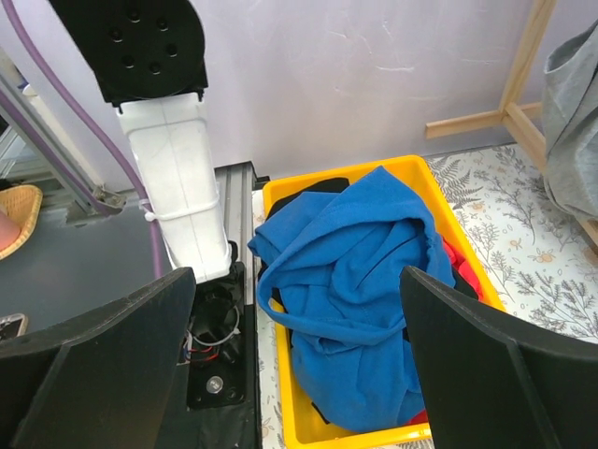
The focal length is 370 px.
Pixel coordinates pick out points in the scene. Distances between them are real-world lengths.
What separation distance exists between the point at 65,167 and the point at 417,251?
567 millimetres

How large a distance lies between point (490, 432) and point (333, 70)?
569 millimetres

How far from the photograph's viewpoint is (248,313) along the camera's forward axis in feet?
1.631

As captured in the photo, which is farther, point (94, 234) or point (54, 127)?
point (94, 234)

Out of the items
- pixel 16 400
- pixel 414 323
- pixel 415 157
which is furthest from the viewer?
pixel 415 157

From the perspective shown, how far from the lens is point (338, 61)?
1.831 ft

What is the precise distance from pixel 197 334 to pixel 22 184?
584mm

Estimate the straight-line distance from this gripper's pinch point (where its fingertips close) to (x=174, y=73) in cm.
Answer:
14.3

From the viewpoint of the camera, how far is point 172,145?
263mm

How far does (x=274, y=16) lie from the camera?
1.653 ft

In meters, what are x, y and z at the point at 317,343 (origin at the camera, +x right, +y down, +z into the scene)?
(0.017, 0.108, 0.344)

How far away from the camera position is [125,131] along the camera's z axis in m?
0.243

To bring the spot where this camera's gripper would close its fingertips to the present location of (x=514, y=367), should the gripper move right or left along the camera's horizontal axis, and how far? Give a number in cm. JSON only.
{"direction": "right", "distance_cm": 4.2}

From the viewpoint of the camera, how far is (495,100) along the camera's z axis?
62.8 centimetres

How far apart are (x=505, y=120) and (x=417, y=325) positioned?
628 mm

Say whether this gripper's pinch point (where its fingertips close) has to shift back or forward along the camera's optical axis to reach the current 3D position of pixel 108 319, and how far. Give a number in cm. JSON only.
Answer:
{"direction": "back", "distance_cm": 5.9}

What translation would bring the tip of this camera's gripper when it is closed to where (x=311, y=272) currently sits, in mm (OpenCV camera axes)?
(14, 25, 223)

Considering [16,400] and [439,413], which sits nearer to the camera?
[16,400]

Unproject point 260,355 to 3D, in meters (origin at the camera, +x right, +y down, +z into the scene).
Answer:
(-0.049, 0.159, 0.457)

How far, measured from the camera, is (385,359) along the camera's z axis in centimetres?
34.4

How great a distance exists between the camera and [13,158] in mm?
779

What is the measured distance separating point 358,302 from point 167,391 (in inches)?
9.85

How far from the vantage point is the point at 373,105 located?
61.9cm

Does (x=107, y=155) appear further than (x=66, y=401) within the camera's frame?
Yes

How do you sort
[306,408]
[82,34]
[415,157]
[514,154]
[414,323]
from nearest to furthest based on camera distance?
[414,323], [82,34], [306,408], [415,157], [514,154]

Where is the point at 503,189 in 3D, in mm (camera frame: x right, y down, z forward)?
(321, -62, 575)

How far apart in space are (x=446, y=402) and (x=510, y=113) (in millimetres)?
644
